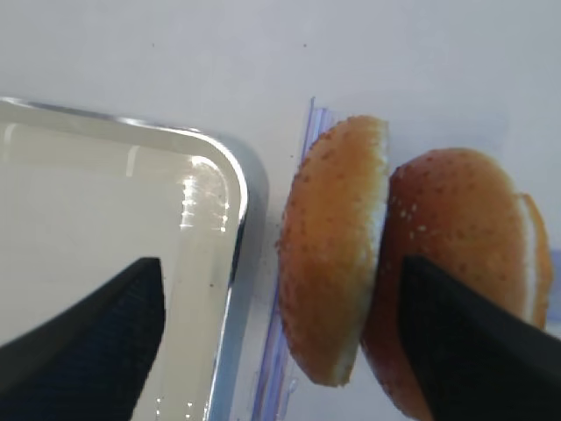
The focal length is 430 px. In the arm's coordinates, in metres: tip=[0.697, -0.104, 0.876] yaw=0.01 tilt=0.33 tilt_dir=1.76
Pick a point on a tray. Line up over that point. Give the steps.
Tray: pixel (102, 192)
Where the gripper would land: (281, 284)
Offset right in the image ≈ -0.091 m
Offset up in the image ≈ 0.022 m
Image right, in the arm's axes = (cos(yaw), sin(yaw)) = (cos(0.01), sin(0.01)) = (1.000, 0.010)
Image up, in the arm's axes = (-sin(yaw), cos(yaw)) = (-0.010, 1.000)
Move = offset right * image right + offset up * image up = -0.091 * (1.000, 0.010) + 0.022 * (-0.010, 1.000) = (-0.091, 0.021) m
New position = tip + move = (0.697, -0.104) + (-0.091, 0.021) = (0.606, -0.083) m
Length of the move = sqrt((-0.091)^2 + 0.021^2) = 0.093 m
Lined up to begin with (within 0.02 m)? 0.093 >= 0.02, so no
